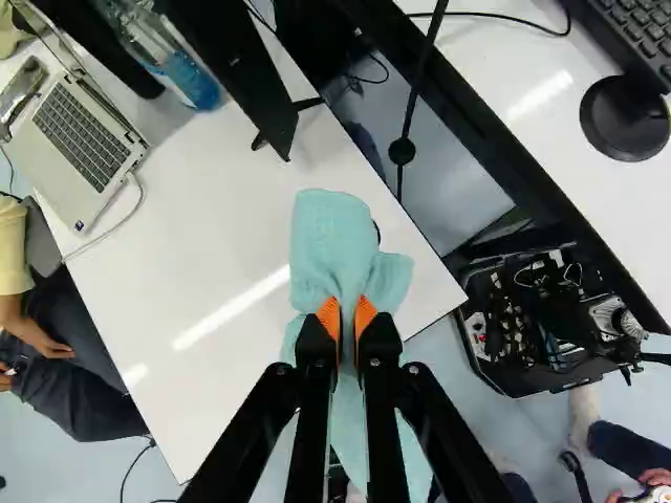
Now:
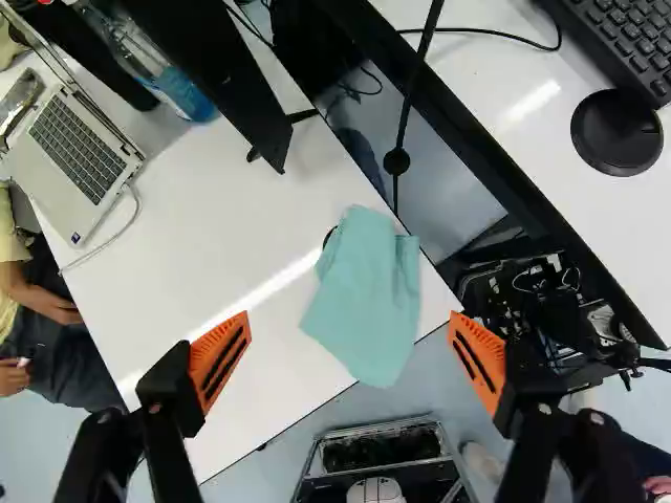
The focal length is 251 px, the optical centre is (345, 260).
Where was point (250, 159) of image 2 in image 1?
[254, 148]
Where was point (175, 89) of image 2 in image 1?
[180, 76]
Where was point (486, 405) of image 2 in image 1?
moved
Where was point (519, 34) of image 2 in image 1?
[528, 18]
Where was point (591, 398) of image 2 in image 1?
[591, 394]
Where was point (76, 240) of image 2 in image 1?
[79, 228]
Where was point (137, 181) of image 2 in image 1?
[141, 170]
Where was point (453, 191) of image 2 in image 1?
[456, 185]
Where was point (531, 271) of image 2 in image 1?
[532, 267]
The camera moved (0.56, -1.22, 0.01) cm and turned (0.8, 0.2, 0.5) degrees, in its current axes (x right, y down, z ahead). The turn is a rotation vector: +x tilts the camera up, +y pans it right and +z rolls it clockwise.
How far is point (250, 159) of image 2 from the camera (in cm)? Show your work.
In image 1: (254, 148)
Lens distortion: small
Without the rotation = (254, 148) rotated by (-0.8, -0.2, -0.5) degrees = (253, 153)
Disparity in y = 153 - 159 = -6 px, too small to triangulate
Depth by eye ≈ 45.2 cm
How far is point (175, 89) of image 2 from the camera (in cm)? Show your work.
In image 1: (180, 76)
Lens distortion: small
Without the rotation = (180, 76) rotated by (-0.8, -0.2, -0.5) degrees = (179, 82)
Disparity in y = 82 - 89 = -7 px, too small to triangulate
Depth by eye ≈ 39.5 cm
